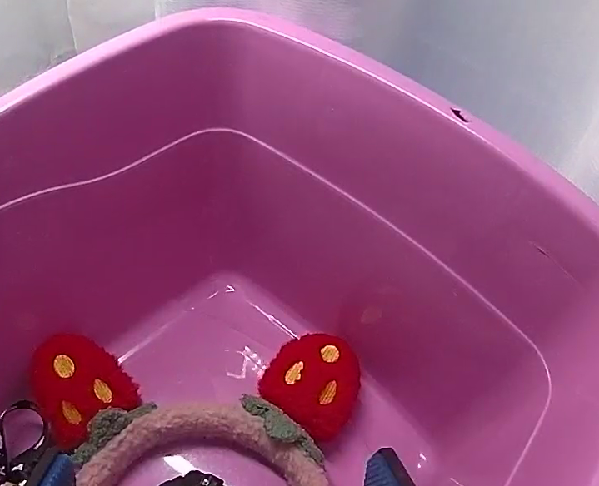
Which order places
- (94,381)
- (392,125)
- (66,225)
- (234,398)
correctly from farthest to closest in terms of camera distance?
(234,398), (94,381), (66,225), (392,125)

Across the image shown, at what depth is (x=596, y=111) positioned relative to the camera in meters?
0.18

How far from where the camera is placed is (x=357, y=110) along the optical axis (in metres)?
0.21

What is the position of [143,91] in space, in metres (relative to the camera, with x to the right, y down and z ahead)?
(-0.069, -0.072, 0.223)

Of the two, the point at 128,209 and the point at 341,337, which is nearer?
the point at 128,209

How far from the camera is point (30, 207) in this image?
208 millimetres

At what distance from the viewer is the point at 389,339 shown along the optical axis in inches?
10.76

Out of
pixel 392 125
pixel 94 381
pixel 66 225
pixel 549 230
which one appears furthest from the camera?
pixel 94 381

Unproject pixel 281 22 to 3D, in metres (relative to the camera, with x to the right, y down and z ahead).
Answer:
(-0.005, -0.102, 0.220)

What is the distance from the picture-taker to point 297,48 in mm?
214

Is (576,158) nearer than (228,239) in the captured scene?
Yes

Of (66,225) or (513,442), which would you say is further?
(66,225)

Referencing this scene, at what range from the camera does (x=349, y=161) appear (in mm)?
230

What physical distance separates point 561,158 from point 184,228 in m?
0.21

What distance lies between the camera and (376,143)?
0.21 meters

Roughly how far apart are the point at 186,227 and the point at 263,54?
120 mm

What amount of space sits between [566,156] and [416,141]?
71mm

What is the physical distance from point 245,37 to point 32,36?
0.909 ft

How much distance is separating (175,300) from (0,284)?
13.1 cm

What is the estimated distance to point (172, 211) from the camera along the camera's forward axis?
283 millimetres

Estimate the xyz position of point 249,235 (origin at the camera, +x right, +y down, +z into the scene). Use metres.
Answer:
(-0.030, -0.005, 0.310)

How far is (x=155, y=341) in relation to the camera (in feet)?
1.03

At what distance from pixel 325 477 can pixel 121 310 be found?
15.5 centimetres
